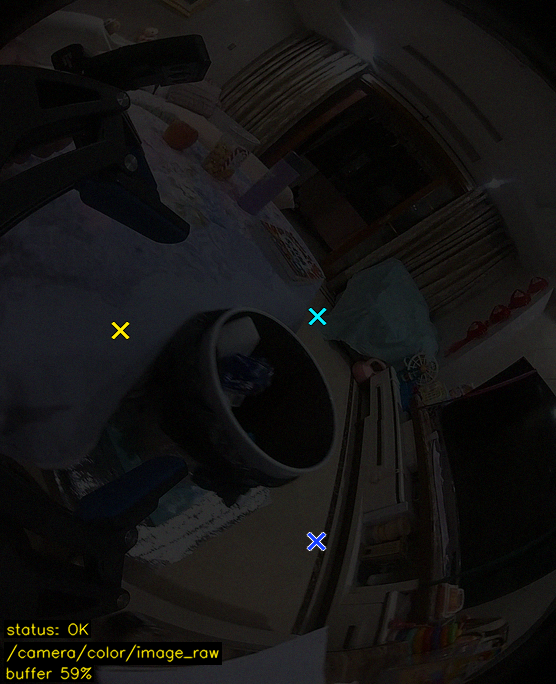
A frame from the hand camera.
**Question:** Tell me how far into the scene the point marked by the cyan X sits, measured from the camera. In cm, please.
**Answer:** 201.8 cm

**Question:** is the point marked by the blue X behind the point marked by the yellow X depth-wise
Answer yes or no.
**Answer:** Yes

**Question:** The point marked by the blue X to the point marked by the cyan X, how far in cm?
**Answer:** 157.7 cm

